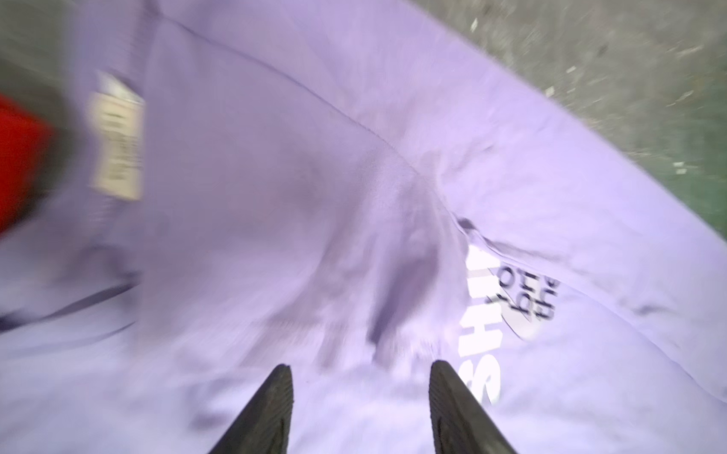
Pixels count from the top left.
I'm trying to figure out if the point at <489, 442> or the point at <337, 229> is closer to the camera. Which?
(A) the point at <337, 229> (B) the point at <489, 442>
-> B
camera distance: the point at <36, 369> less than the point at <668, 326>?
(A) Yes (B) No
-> A
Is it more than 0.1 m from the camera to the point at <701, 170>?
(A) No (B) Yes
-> B
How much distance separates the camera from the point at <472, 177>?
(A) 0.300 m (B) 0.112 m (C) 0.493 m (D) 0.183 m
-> D
